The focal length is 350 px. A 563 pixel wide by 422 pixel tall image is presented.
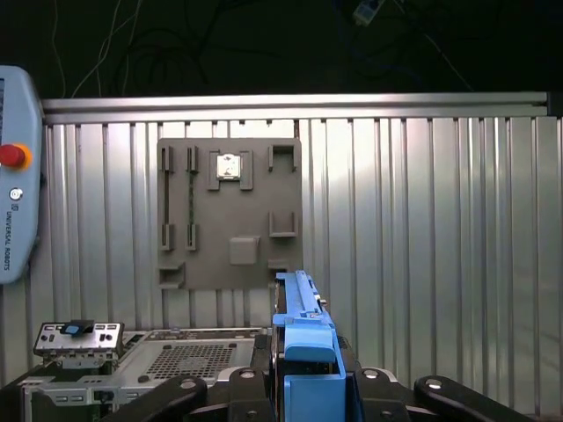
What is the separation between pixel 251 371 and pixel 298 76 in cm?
137.6

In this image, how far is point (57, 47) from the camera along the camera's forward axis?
4.376ft

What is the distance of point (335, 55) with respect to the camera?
135.2cm

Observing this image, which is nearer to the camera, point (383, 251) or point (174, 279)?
point (174, 279)

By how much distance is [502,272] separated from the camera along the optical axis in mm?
524

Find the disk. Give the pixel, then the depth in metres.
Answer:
(303, 338), 0.121 metres

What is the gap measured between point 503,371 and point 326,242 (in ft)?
1.10

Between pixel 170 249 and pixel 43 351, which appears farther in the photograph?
pixel 170 249

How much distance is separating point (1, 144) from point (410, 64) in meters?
1.36

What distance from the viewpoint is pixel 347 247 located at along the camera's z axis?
516 mm

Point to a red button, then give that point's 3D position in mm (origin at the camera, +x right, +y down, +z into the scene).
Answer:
(11,156), at (-351, -78, 448)

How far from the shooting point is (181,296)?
50.8 cm

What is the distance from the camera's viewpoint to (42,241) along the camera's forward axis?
1.646 feet

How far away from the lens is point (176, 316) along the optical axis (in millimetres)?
508

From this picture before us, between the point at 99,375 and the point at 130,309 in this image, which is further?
the point at 130,309

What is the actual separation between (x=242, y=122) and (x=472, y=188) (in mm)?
360

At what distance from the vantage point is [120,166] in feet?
1.66

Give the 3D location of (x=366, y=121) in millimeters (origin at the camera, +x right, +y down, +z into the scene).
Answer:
(126, -139, 515)

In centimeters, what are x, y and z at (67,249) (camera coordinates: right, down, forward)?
(-31.3, 4.9, 50.4)
